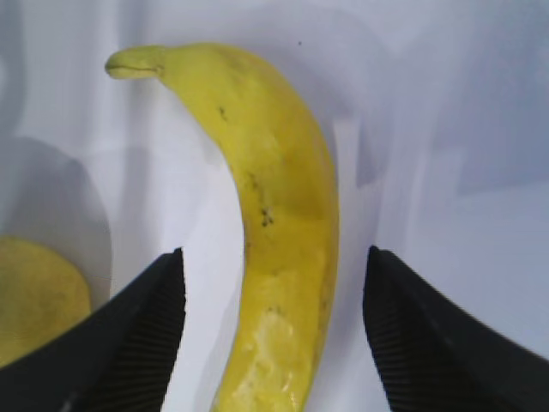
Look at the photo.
Operator: How much more forward travel do the fingers need to be level with the banana @ (279,233), in millimeters?
Robot: 11 millimetres from the fingertips.
Operator: Can you confirm the jaws are lined up with the banana @ (279,233) to within 20 millimetres? Yes or no?
Robot: Yes.
